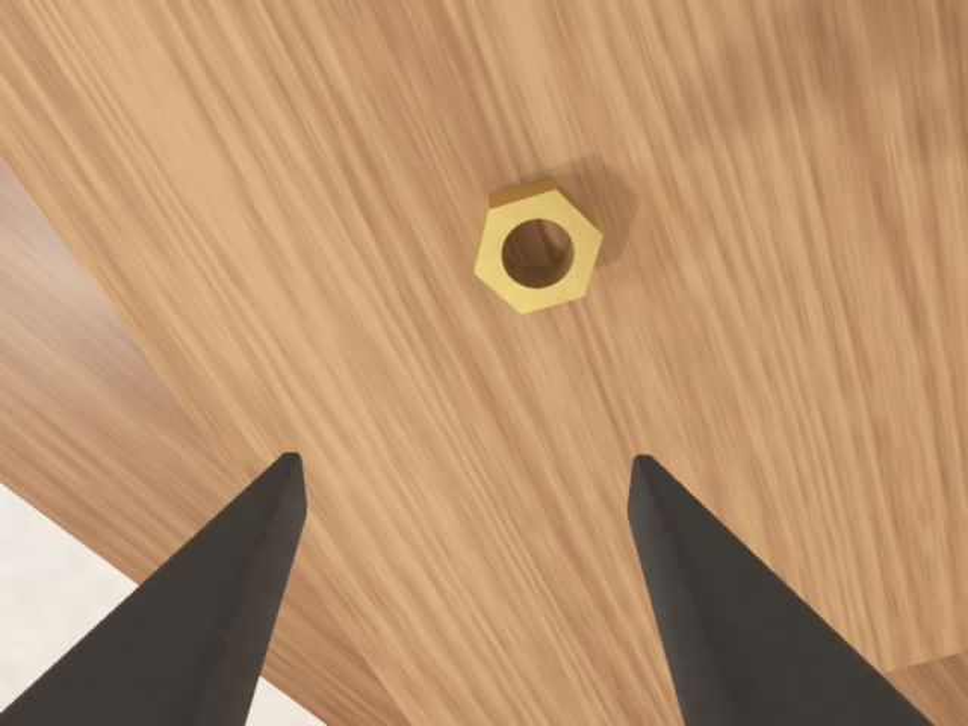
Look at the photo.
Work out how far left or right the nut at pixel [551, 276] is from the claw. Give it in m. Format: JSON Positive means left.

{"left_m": -0.029}

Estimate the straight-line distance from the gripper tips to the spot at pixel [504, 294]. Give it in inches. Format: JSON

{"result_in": 4.3}

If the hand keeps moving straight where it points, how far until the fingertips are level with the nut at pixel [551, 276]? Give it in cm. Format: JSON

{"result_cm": 11.8}

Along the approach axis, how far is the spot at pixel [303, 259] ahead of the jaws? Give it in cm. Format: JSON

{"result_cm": 13.1}

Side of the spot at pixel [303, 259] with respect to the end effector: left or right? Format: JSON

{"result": "left"}

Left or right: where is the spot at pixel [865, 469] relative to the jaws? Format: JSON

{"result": "right"}

